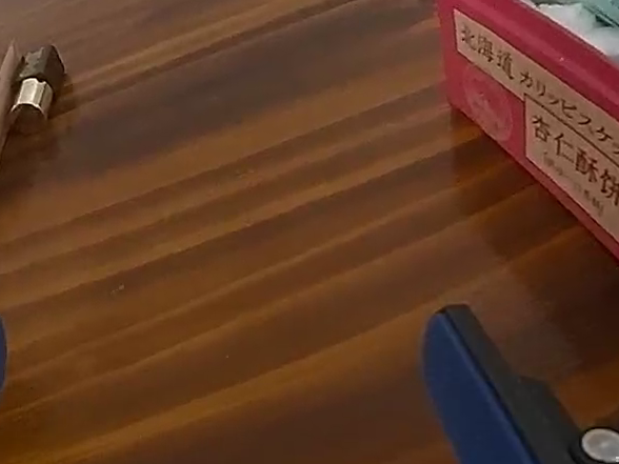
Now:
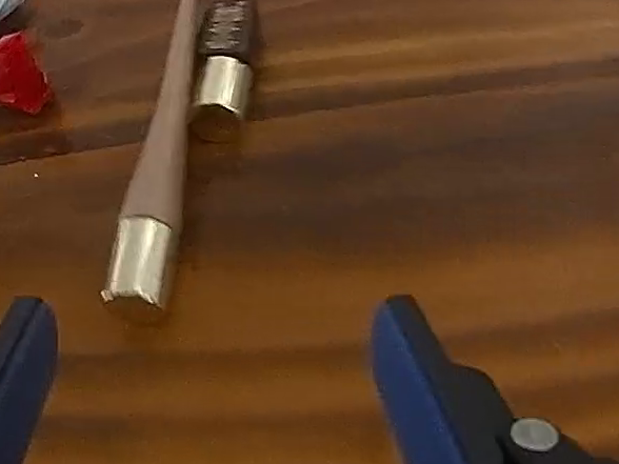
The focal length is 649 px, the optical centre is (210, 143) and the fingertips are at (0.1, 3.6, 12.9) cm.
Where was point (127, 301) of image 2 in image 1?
out of view
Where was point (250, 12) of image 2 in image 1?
[49, 52]
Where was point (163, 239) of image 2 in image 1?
out of view
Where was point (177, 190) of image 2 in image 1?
out of view
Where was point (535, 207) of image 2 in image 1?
[230, 110]
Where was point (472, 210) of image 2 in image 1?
[188, 123]
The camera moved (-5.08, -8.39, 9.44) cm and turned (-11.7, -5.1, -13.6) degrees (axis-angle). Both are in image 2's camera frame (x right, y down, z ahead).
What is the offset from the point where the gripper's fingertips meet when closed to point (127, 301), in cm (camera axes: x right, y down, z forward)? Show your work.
Same point in image 1: out of view, so can't triangulate
Depth by eye: about 16.4 cm
Right of the camera = (x - centre x) * depth / focal length = (127 - 210) * 16.4 / 649 = -2.1 cm
Down from the camera = (y - centre y) * depth / focal length = (301 - 143) * 16.4 / 649 = 4.0 cm
Offset = (right, down, depth) - fingertips = (-2.1, 4.0, 16.4) - (0.1, 3.6, 12.9) = (-2.2, 0.4, 3.5) cm
Is that point where the fingertips would close? no
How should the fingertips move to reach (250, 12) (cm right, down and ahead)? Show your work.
Same point in image 1: (49, 52)
Lens distortion: small
Without the rotation = (49, 52) rotated by (11.7, 5.1, 13.6) degrees = (144, -116)
Parallax in y = -116 - 12 = -128 px
Pixels from centre = -116 - 143 = -259 px
Depth = (focal length * move down - pixels from centre * move ahead) / parallax = (649 * (-8.39) - (-259) * 9.44) / (-128) = (-5445.11 - (-2444.96)) / (-128) = -3000.15 / (-128) = 23.4 cm
Right of the camera = (x - centre x) * depth / focal length = (250 - 210) * 23.4 / 649 = 1.4 cm
Down from the camera = (y - centre y) * depth / focal length = (12 - 143) * 23.4 / 649 = -4.7 cm
Offset = (right, down, depth) - fingertips = (1.4, -4.7, 23.4) - (0.1, 3.6, 12.9) = (1.3, -8.3, 10.5) cm
Is that point where the fingertips would close? no
